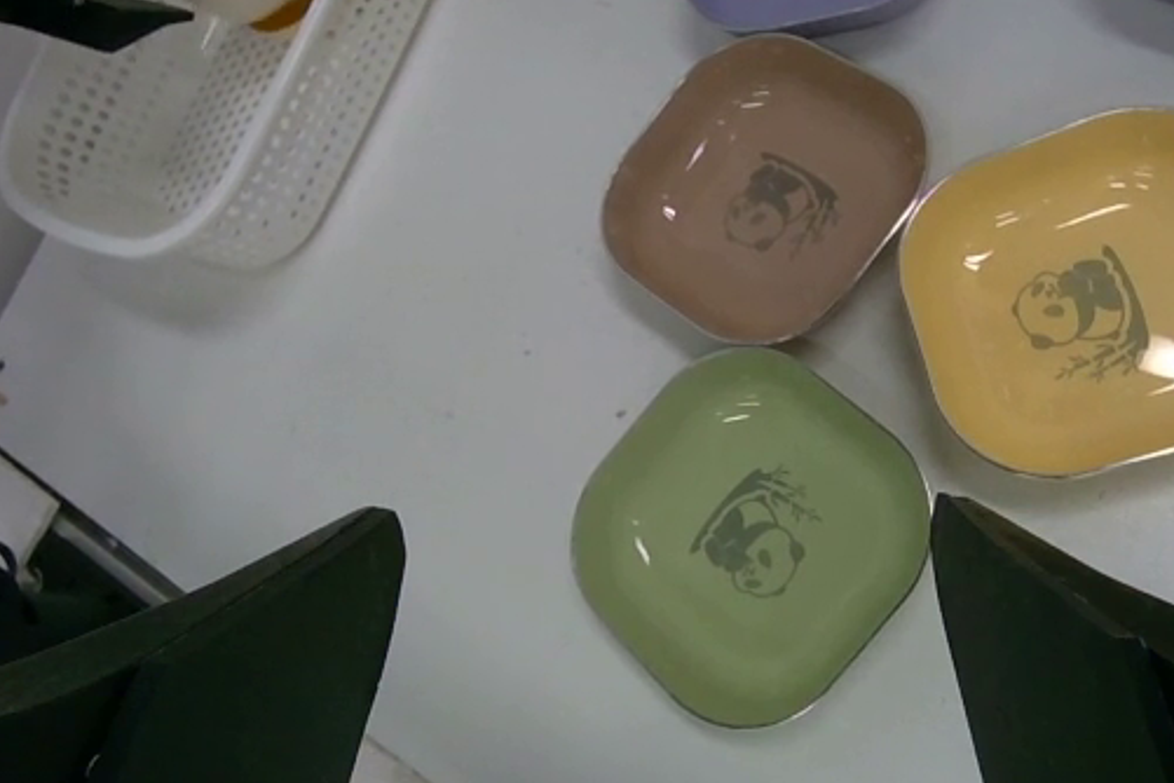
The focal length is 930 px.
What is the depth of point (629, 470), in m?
0.426
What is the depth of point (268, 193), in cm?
52.9
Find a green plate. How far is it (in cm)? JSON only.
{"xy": [767, 455], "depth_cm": 42.6}
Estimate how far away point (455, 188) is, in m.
0.549
